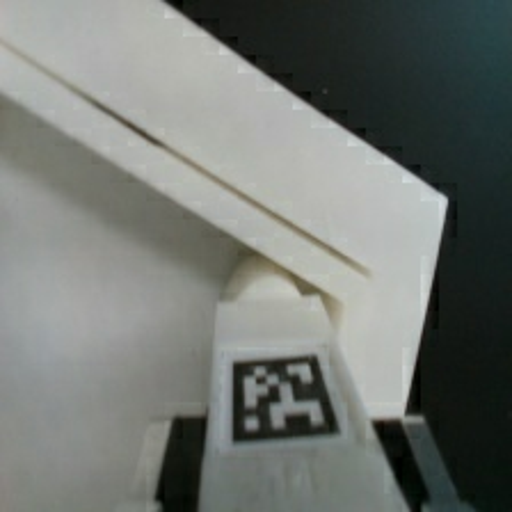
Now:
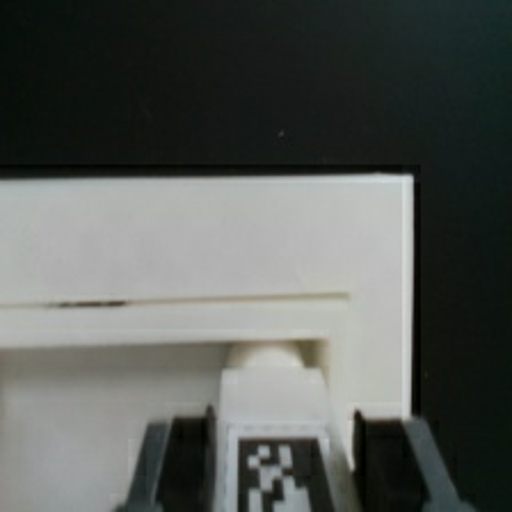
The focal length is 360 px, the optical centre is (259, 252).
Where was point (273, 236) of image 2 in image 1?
[312, 170]
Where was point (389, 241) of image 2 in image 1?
[418, 245]
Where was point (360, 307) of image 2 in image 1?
[378, 291]
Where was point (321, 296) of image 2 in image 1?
[345, 257]
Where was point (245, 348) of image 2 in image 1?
[262, 265]
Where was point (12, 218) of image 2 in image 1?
out of view
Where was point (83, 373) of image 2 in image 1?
[87, 200]
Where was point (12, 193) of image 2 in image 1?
out of view
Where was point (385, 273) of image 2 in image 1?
[408, 273]
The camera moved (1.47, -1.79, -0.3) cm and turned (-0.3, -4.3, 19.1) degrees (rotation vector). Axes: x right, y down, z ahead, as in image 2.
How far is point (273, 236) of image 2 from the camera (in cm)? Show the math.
Match in image 1: (312, 170)
Lens distortion: small, but non-square pixels can throw off triangulation
Depth by eye: about 11.2 cm
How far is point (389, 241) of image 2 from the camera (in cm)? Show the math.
Match in image 1: (418, 245)
Lens distortion: small
Without the rotation = (418, 245) rotated by (0.3, 4.3, -19.1) degrees = (439, 185)
Parallax in y = 185 - 241 = -56 px
Pixels from centre = 185 - 252 = -67 px
Depth = (focal length * move down - pixels from centre * move ahead) / parallax = (360 * (-1.79) - (-67) * (-0.3)) / (-56) = (-644.4 - 20.1) / (-56) = -664.5 / (-56) = 11.9 cm
